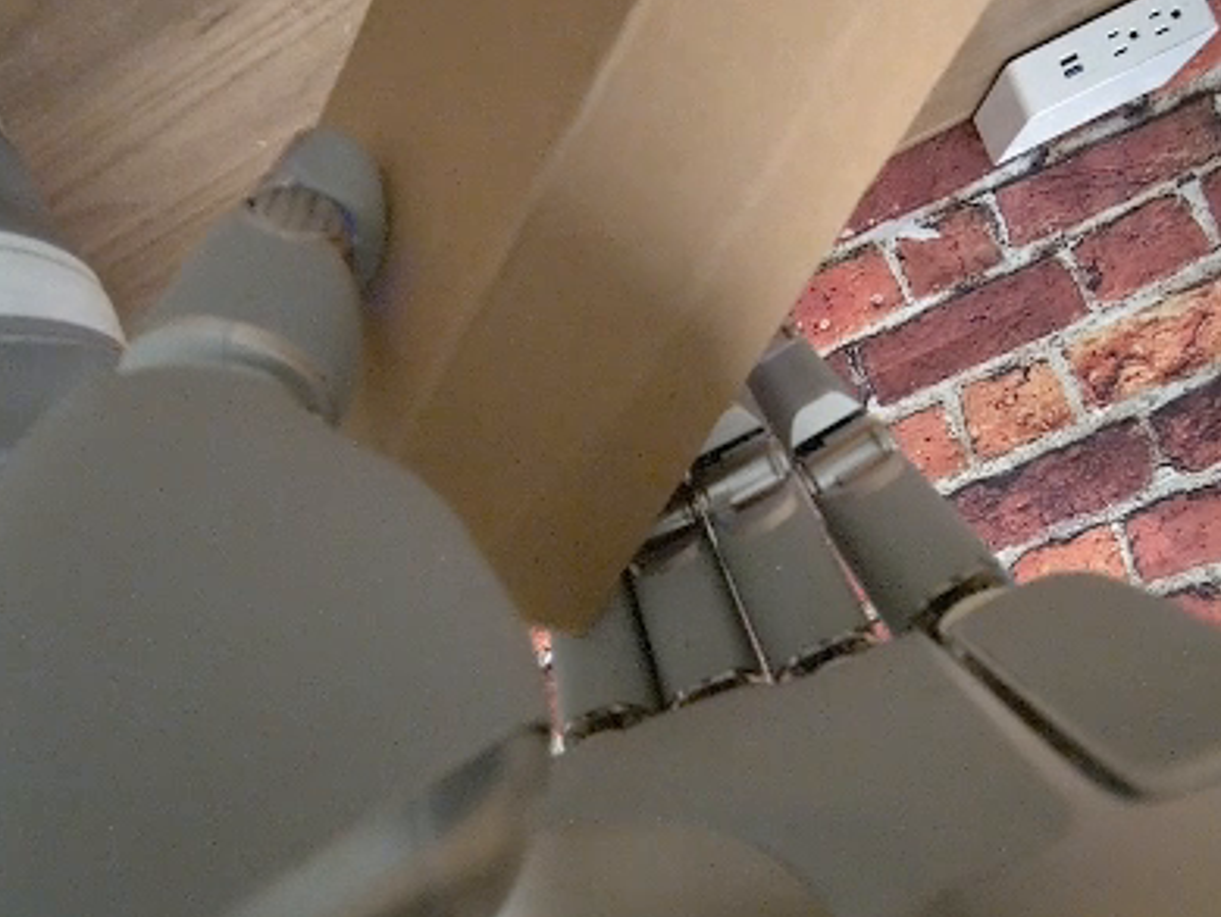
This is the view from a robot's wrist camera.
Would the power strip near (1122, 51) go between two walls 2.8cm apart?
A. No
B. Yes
A.
